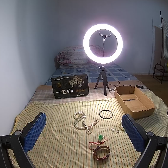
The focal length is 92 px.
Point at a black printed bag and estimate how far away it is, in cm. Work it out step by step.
Position in the image: (70, 87)
Endpoints: (52, 88), (88, 84)
Span in the image = sqrt((88 - 52)^2 + (88 - 84)^2) = 36 px
Actual span ≈ 23.6 cm
Distance = focal length * actual span / span in the image = 92 * 23.6 / 36 = 60.3 cm
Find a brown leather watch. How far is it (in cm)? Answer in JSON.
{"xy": [101, 152], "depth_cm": 26.8}
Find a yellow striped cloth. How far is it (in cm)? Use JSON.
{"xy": [56, 142], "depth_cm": 31.0}
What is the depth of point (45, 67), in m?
0.920
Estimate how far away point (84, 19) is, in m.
1.383
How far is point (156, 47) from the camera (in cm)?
161.0
